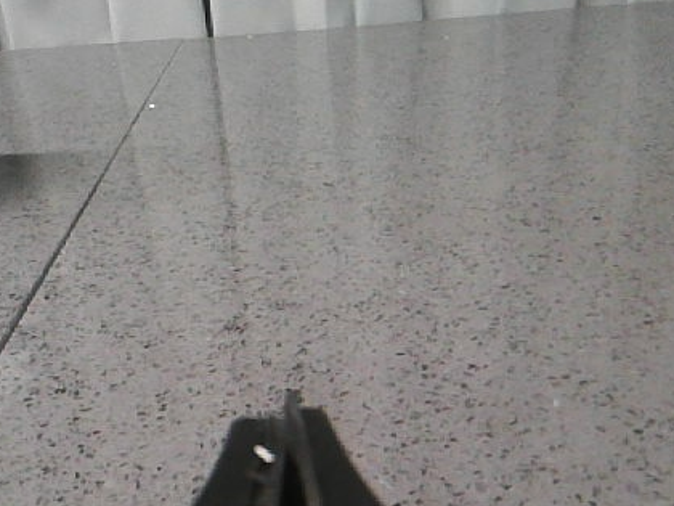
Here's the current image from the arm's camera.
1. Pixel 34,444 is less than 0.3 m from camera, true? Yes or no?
yes
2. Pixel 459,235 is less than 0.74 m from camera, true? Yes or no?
yes
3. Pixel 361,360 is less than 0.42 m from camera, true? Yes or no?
yes
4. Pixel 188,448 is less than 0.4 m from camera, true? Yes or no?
yes
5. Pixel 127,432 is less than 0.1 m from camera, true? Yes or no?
no
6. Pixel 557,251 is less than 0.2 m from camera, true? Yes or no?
no
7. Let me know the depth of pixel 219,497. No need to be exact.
0.09 m
